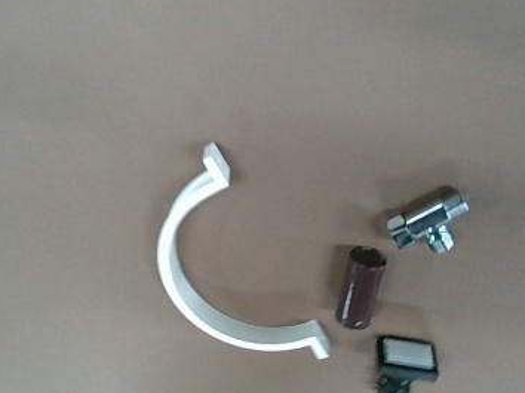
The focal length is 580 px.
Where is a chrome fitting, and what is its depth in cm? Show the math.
Location: (429, 218)
Edge pixels: (396, 242), (468, 207)
Apparent size = sqrt((468 - 396)**2 + (242 - 207)**2) = 80 px
Actual size ~ 5.7 cm
Depth = focal length * actual size / apparent size = 580 * 5.7 / 80 = 41.3 cm
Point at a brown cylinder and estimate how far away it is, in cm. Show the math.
Location: (362, 285)
Edge pixels: (350, 328), (370, 246)
Apparent size = sqrt((370 - 350)**2 + (328 - 246)**2) = 84 px
Actual size ~ 6.8 cm
Depth = focal length * actual size / apparent size = 580 * 6.8 / 84 = 47.0 cm
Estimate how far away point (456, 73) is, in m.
0.384
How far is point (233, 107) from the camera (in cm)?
40.4
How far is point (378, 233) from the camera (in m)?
0.446
